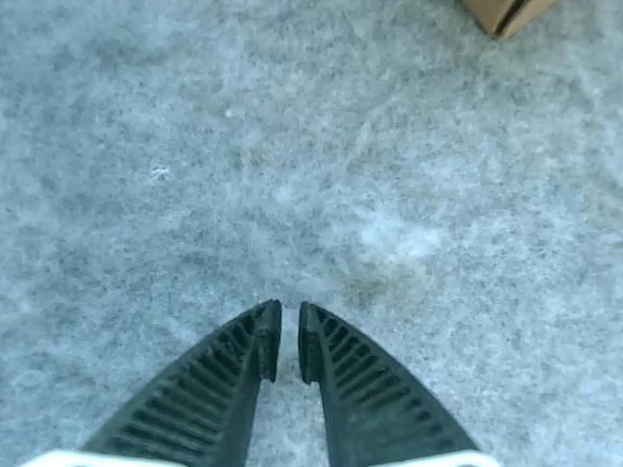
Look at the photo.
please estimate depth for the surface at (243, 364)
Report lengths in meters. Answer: About 0.100 m.
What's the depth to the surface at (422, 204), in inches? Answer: About 5.4 in.
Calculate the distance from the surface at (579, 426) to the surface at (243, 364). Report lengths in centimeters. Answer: About 9.3 cm.
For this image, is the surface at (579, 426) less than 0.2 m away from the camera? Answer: Yes.
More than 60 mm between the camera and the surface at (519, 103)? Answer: Yes.
